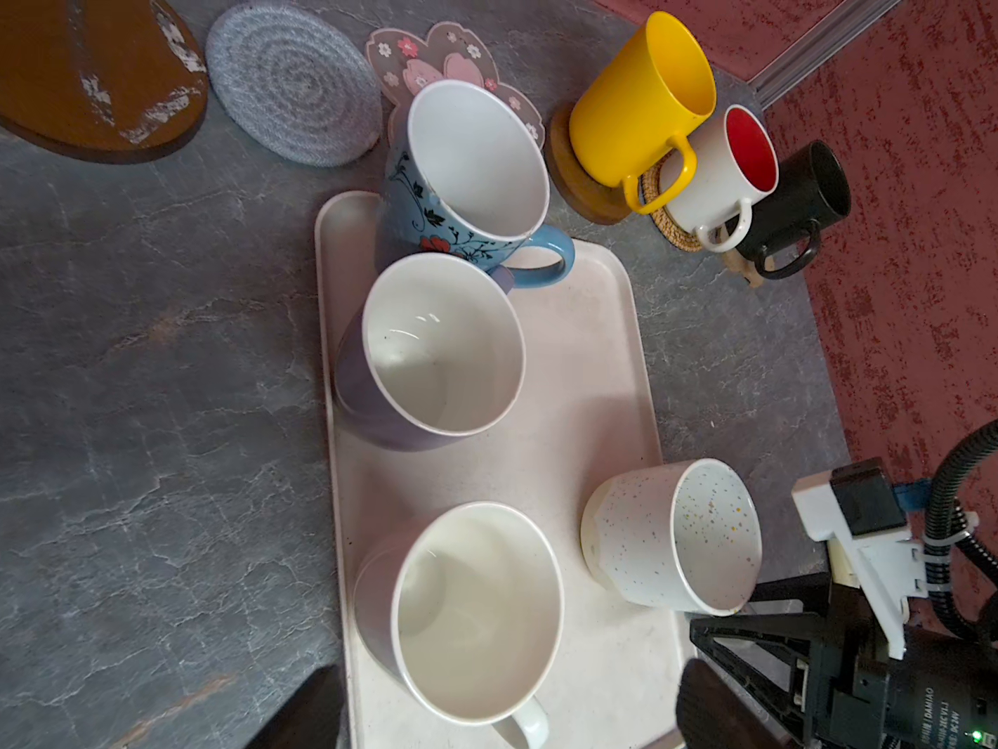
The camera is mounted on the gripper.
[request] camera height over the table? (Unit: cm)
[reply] 28.8
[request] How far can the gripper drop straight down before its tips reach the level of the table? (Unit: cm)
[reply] 19.8
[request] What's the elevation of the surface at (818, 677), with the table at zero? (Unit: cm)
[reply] 13.8
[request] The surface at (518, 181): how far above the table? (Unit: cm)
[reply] 9.4
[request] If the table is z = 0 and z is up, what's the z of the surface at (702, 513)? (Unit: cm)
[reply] 6.4
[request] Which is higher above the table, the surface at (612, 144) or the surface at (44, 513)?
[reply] surface at (612, 144)
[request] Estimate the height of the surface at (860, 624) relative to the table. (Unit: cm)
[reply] 15.0
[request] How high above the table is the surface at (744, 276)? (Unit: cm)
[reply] 0.0
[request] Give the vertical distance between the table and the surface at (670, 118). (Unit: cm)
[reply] 10.0
